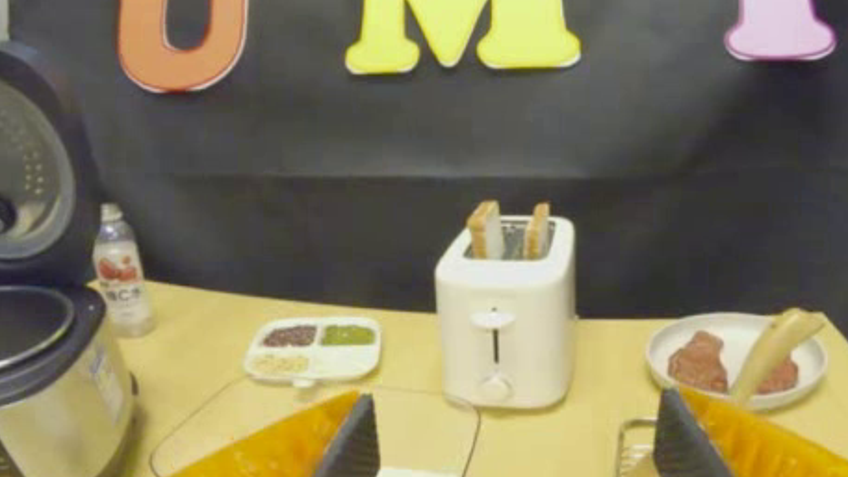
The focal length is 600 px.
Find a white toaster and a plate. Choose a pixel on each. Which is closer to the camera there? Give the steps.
White toaster: at (505, 299), depth ≈ 52.7 cm
Plate: at (735, 327), depth ≈ 68.1 cm
Depths: 52.7 < 68.1
Closer to the camera: white toaster
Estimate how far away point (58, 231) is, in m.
0.430
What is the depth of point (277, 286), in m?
0.904
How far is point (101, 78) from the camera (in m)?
0.847
